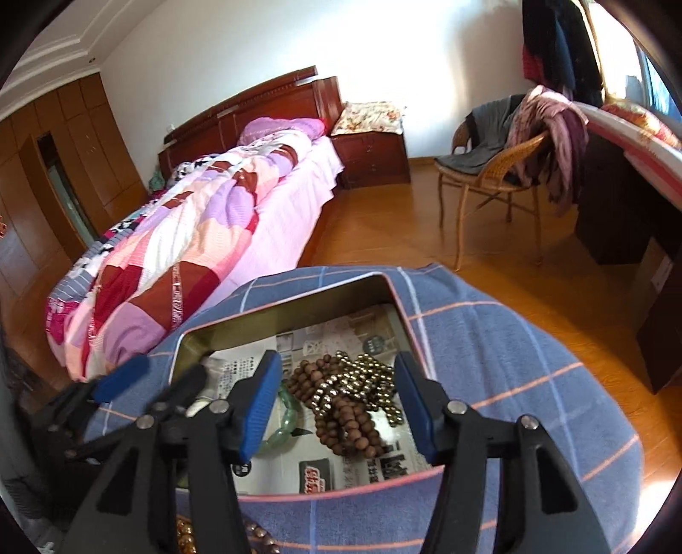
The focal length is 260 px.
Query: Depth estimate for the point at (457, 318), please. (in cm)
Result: Approx. 20 cm.
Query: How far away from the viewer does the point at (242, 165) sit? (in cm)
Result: Approx. 96 cm.
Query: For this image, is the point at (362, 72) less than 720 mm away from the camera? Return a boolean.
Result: False
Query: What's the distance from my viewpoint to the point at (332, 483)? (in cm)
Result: Approx. 14 cm.
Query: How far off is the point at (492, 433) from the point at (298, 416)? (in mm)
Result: Approx. 153 mm.
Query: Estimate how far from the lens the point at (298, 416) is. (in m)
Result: Approx. 0.18 m.
